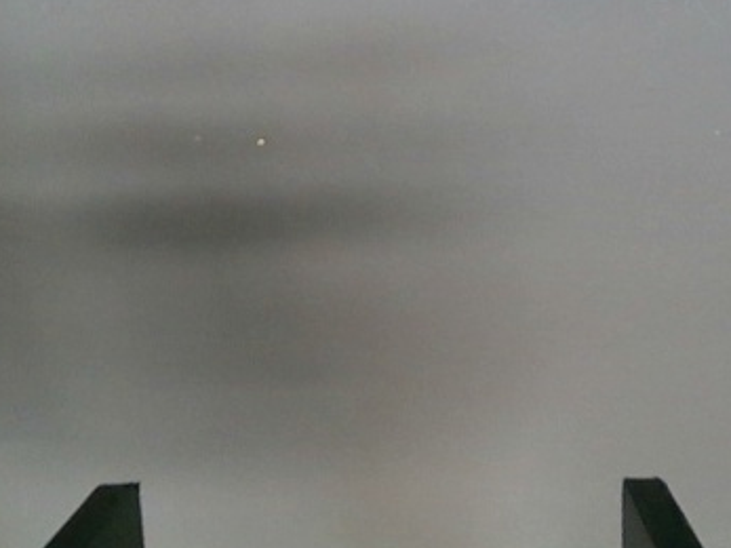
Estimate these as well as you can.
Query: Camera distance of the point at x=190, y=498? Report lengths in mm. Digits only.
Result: 701
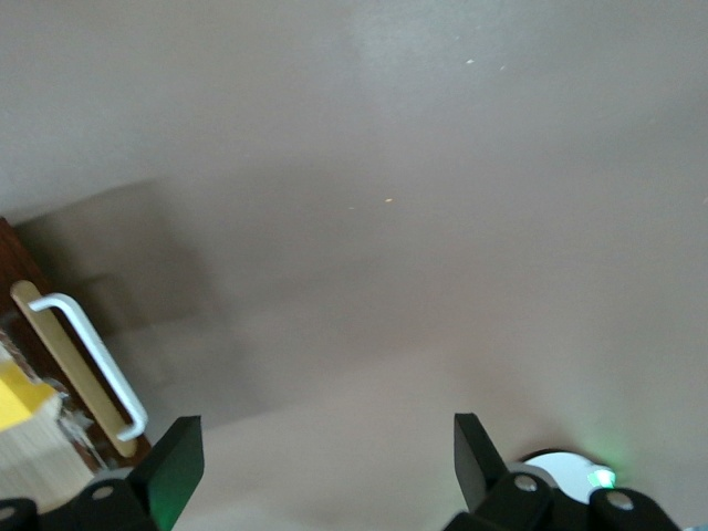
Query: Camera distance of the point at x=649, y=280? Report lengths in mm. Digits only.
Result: 557
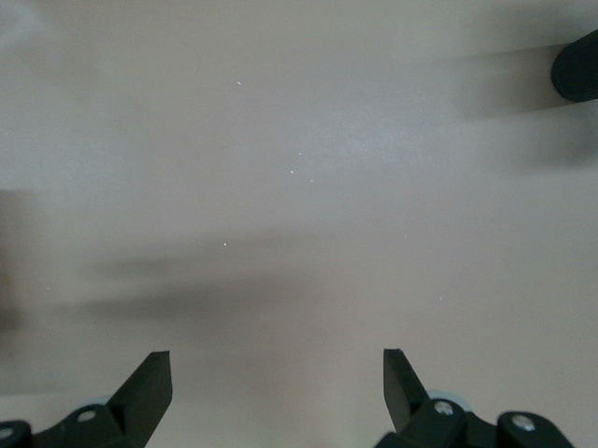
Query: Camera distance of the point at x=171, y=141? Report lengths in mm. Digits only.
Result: 621
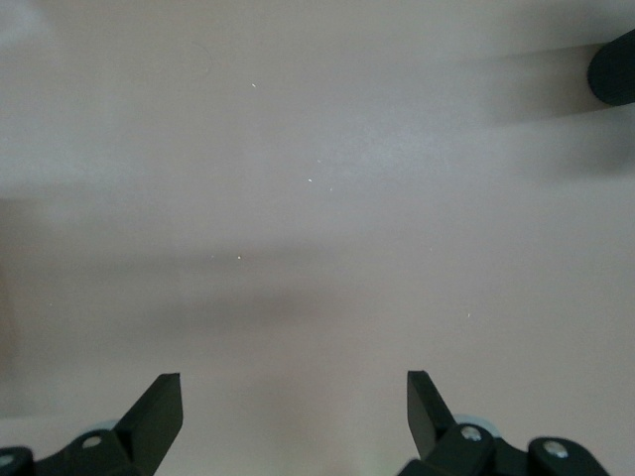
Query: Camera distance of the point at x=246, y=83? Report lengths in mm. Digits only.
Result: 599
